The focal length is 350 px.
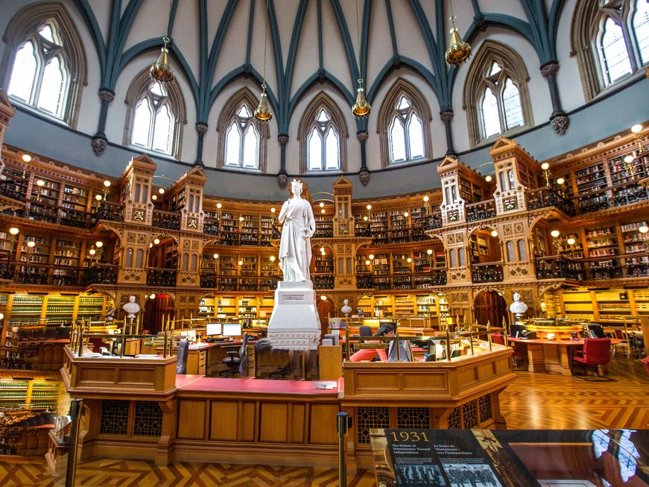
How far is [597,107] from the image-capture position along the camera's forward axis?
14.3m

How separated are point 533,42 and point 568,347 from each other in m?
13.8

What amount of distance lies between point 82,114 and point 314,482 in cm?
1839

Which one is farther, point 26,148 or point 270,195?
point 270,195

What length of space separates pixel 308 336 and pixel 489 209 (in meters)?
10.6

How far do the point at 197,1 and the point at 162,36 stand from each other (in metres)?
2.87

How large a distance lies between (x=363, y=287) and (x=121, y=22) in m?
17.7

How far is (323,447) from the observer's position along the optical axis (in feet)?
13.8

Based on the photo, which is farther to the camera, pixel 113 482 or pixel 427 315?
pixel 427 315

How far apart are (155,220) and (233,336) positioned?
8186 millimetres

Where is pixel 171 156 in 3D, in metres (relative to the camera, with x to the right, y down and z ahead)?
(-8.24, -4.65, 18.62)

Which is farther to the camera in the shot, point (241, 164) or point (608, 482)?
point (241, 164)

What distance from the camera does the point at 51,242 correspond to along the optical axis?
13769 millimetres

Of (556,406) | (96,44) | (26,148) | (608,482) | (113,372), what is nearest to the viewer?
(608,482)

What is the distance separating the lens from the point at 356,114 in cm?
1103

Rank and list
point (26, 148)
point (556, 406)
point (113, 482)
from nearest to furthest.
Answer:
1. point (113, 482)
2. point (556, 406)
3. point (26, 148)

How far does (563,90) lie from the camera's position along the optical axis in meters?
15.4

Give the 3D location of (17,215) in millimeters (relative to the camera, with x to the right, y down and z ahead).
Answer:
(-11282, -1039, 12485)

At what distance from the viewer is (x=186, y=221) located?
15752 mm

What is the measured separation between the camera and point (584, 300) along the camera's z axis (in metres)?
14.2

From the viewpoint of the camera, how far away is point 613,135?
13505 mm

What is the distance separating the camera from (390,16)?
1984 cm

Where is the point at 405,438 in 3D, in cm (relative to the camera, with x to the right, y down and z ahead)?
(45, 108, 197)
